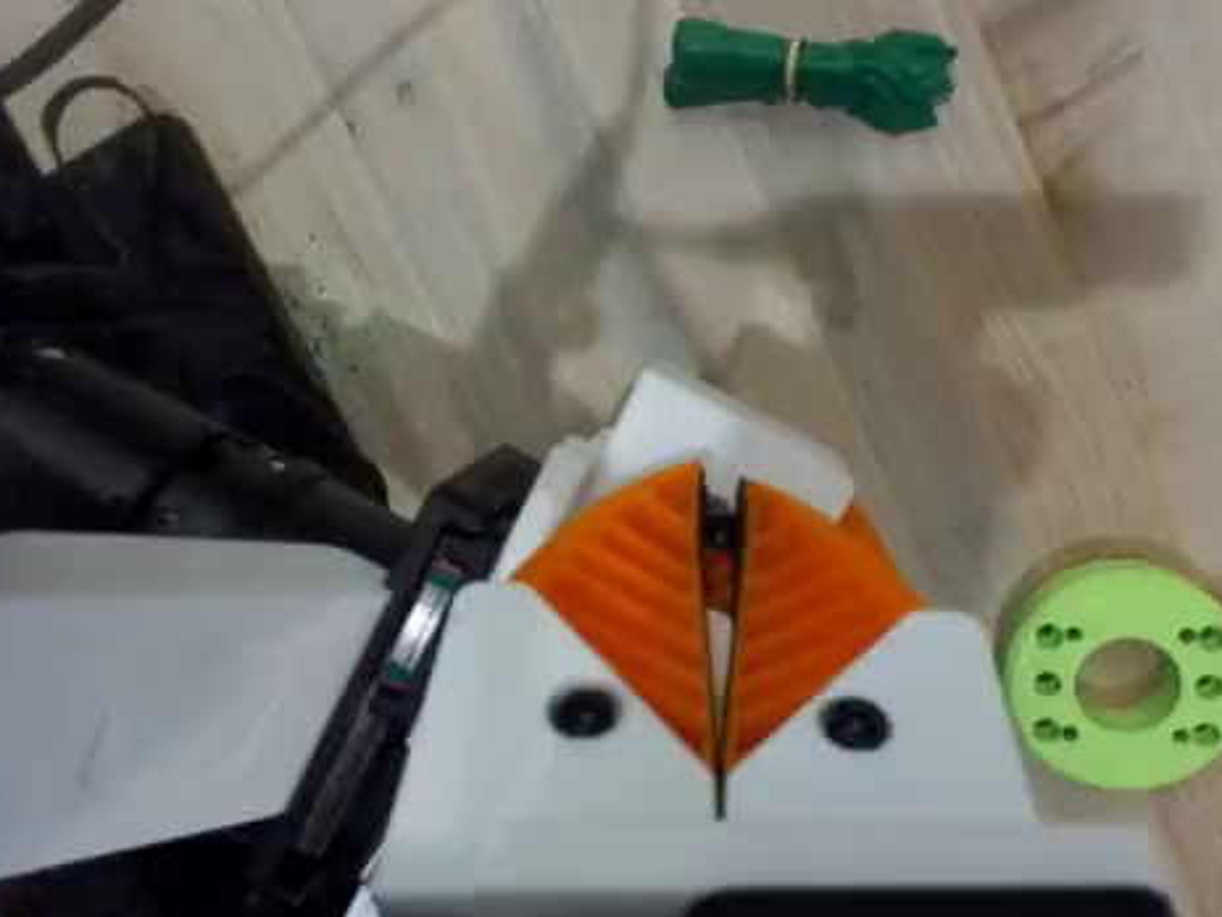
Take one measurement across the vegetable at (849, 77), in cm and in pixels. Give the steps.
Real size ≈ 9.7 cm
Edge pixels: (666, 65), (955, 85)
Size in pixels = sqrt((955 - 666)^2 + (85 - 65)^2) = 290 px
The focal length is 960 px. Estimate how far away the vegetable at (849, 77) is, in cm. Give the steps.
Depth = focal length * real size / size in pixels = 960 * 9.7 / 290 = 32.1 cm
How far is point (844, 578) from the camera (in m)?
0.14
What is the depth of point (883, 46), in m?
0.32
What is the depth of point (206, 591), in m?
0.16
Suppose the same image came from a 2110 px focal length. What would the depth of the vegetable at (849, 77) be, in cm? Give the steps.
Depth = focal length * real size / size in pixels = 2110 * 9.7 / 290 = 70.6 cm
